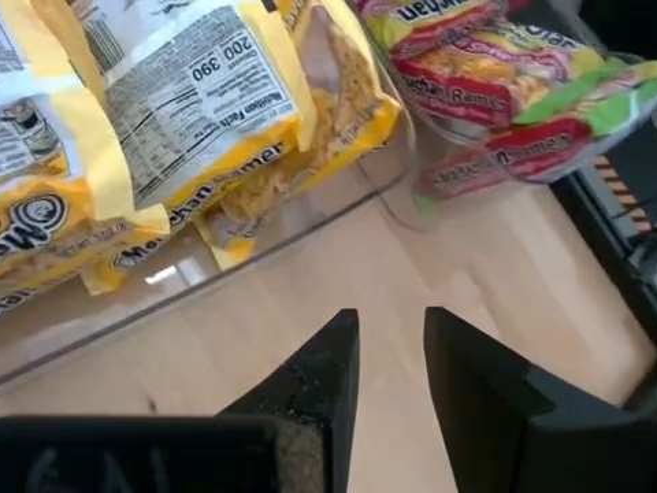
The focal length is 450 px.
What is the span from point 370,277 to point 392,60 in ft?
0.448

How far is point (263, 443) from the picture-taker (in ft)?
0.114

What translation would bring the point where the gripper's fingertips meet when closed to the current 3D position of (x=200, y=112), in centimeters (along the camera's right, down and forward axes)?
(-7.2, -7.8, 9.1)

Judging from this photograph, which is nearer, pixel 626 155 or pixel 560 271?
pixel 560 271

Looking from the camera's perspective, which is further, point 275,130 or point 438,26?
point 438,26

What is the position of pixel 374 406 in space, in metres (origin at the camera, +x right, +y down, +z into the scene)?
(0.028, 0.096, 0.263)

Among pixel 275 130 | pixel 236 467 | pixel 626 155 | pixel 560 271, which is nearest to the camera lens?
pixel 236 467

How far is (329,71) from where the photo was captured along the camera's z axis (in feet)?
0.685

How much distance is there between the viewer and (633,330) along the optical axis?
14.06 inches

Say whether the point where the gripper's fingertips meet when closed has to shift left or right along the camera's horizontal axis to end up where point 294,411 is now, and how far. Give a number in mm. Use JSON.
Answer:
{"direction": "left", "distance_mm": 20}

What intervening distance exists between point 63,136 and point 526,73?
8.79 inches

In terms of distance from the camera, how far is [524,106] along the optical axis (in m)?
0.229

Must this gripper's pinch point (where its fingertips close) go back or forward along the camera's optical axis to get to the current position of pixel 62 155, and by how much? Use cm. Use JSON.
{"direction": "forward", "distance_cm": 5.0}

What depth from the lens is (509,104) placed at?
0.753ft

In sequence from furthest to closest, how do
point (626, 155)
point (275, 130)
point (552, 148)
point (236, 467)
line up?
point (626, 155) > point (552, 148) > point (275, 130) > point (236, 467)

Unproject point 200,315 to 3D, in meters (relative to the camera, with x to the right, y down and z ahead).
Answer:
(-0.070, 0.038, 0.245)

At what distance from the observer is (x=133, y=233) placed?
0.182 meters

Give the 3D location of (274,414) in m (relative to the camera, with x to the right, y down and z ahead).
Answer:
(-0.007, 0.022, 0.058)

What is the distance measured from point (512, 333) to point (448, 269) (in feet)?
0.221

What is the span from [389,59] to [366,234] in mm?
111

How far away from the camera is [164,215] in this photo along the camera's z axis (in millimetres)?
188

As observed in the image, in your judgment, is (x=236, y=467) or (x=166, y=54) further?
(x=166, y=54)

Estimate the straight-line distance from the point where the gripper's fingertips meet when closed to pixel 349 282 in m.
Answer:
0.174

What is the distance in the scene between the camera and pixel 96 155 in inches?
6.41

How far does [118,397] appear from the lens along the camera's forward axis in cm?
21.9

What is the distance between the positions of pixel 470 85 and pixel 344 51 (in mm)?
82

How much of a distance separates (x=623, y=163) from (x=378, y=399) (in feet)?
6.689
